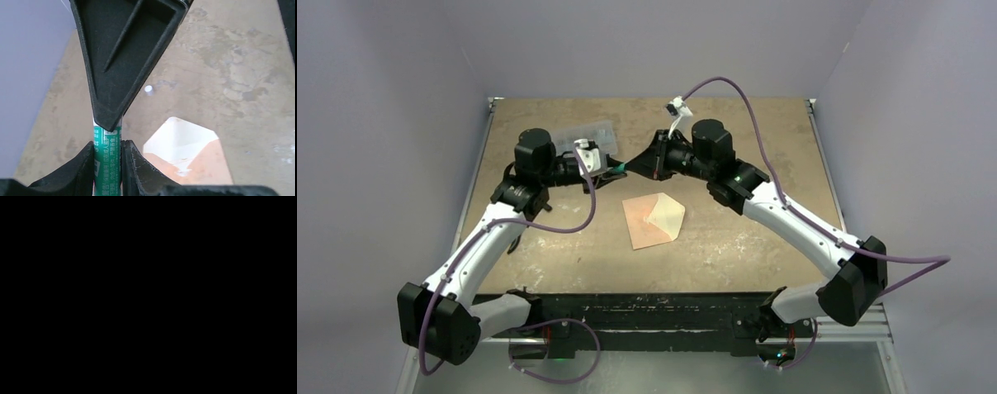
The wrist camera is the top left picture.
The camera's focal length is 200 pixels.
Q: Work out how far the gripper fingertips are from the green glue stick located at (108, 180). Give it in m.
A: Around 0.029 m to the green glue stick located at (108, 180).
